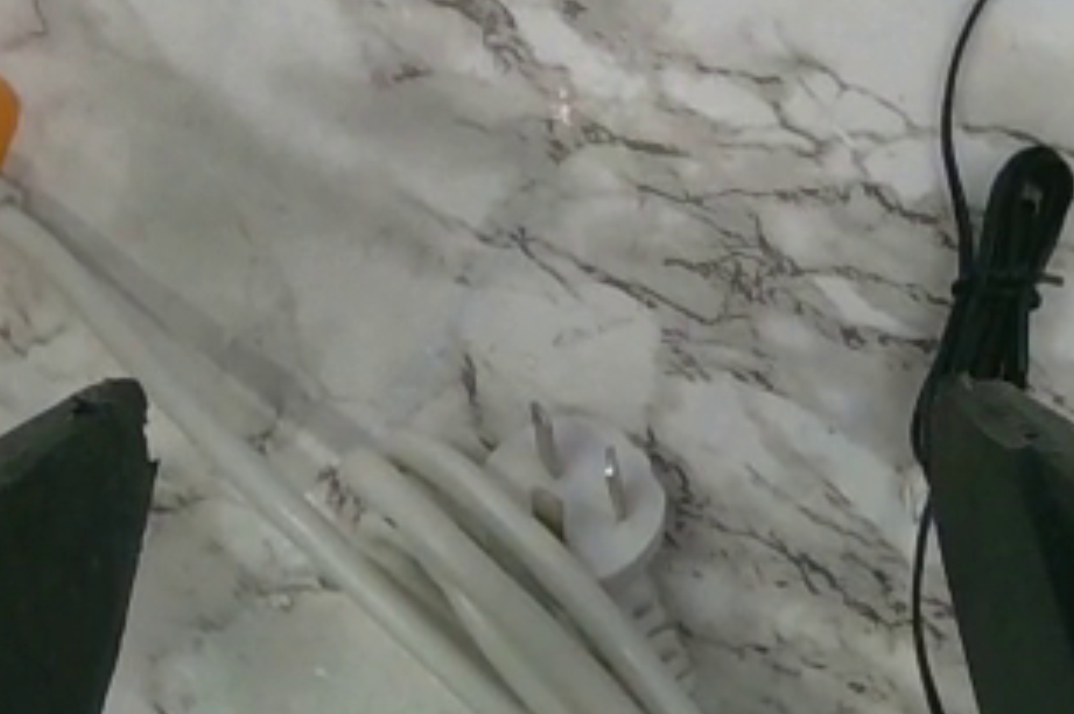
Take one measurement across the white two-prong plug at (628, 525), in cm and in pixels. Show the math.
Real size ≈ 2.0 cm
Edges: (584, 566), (662, 495)
Size in the image = √((662 - 584)² + (566 - 495)²) = 105 px
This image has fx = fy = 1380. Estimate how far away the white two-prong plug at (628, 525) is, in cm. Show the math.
Depth = focal length × real size / size in the image = 1380 × 2.0 / 105 = 26.3 cm
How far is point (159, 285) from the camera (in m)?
0.290
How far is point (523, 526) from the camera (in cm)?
23.5
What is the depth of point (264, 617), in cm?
28.2
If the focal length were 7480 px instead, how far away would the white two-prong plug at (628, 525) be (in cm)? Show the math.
Depth = focal length × real size / size in the image = 7480 × 2.0 / 105 = 142.5 cm
